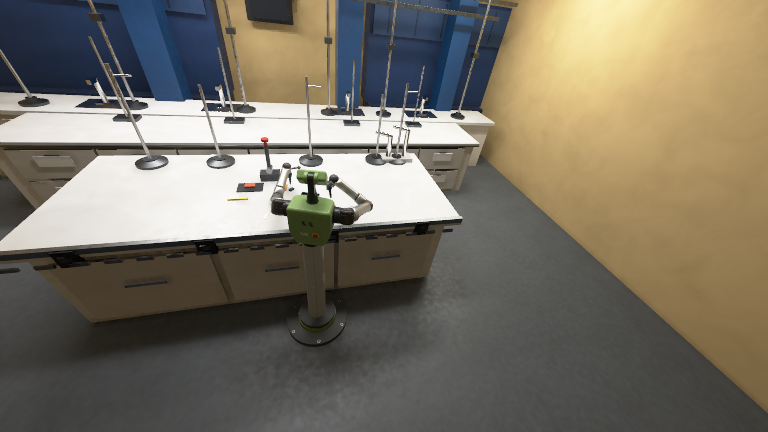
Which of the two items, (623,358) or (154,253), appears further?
(623,358)

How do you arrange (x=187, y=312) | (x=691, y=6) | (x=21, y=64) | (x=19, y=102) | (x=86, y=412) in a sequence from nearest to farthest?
(x=86, y=412)
(x=187, y=312)
(x=691, y=6)
(x=19, y=102)
(x=21, y=64)

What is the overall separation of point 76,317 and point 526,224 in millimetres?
5174

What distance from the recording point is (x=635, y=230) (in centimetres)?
321.2

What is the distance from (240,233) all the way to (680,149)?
4.260 metres

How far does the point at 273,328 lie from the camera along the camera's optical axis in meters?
2.429

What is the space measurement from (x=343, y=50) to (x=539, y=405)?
482.3cm

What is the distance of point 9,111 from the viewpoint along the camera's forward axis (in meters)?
3.164

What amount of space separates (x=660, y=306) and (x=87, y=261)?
5.258 meters

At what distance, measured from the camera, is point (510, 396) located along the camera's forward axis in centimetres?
221.7

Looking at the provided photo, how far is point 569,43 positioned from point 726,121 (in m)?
2.152

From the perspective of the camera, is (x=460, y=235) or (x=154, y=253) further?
(x=460, y=235)

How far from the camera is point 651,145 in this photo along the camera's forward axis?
3008 millimetres

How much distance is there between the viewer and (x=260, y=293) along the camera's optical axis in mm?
2532

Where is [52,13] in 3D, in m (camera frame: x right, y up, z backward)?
(-4.286, 2.618, -3.499)

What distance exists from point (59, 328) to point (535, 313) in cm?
432.9

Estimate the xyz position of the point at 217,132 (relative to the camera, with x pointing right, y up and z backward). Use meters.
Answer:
(-2.078, 1.042, -3.378)

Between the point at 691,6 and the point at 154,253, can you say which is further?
the point at 691,6

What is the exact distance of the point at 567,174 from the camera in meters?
4.001

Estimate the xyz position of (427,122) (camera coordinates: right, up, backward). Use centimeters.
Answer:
(73.5, 157.9, -457.1)

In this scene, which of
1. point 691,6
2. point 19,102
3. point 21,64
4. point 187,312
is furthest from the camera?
point 21,64

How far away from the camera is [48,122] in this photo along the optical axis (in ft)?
10.115

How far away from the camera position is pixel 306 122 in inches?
156.04
